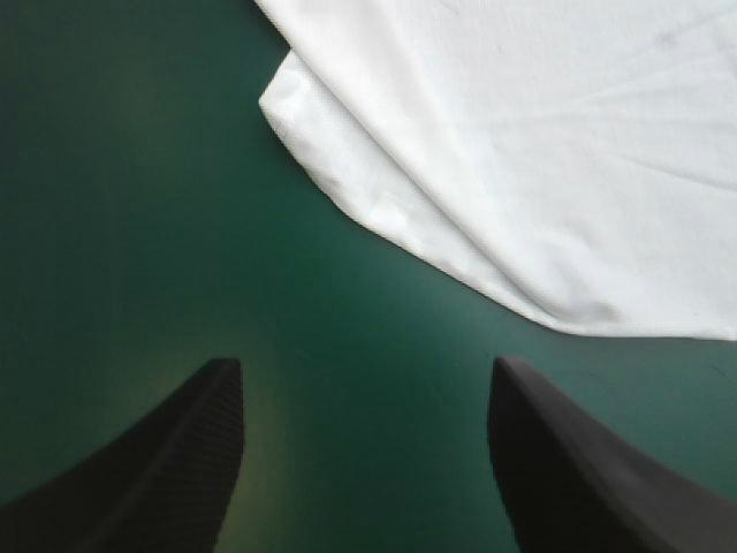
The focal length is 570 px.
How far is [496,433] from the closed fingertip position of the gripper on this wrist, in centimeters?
2.6

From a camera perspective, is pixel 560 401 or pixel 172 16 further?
pixel 172 16

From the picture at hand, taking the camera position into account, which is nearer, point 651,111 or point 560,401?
point 560,401

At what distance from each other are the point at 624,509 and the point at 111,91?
0.37 meters

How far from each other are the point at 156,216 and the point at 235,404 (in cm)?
25.3

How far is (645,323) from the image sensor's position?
293 millimetres

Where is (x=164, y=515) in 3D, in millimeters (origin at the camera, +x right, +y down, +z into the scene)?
(-27, 36, 78)

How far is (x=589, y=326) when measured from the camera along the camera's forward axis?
0.30 metres

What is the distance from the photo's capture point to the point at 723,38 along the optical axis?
0.967ft

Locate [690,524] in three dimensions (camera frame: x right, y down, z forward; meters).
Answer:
(0.036, 0.030, 0.063)

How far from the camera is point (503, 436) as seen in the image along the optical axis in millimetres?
108

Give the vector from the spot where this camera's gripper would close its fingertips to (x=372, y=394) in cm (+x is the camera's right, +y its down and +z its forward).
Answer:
(0.3, 4.8, 18.7)

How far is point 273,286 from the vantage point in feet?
1.06

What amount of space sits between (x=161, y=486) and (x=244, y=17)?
1.077 ft

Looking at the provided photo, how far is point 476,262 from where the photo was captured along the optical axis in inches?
12.16

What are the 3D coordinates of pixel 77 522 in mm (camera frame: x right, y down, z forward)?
(-32, 30, 64)

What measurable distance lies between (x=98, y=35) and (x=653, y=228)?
349 mm

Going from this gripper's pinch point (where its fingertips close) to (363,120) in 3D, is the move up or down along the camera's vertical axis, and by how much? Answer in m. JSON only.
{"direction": "up", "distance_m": 0.103}

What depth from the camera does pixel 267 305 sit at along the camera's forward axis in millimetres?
323

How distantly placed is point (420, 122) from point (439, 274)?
8.5cm

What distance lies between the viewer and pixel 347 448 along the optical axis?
0.30 metres

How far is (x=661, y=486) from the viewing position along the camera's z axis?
72 mm

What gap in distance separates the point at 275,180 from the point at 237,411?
231 millimetres

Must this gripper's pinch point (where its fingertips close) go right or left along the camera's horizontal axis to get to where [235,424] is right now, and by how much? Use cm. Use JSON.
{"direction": "left", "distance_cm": 2.7}
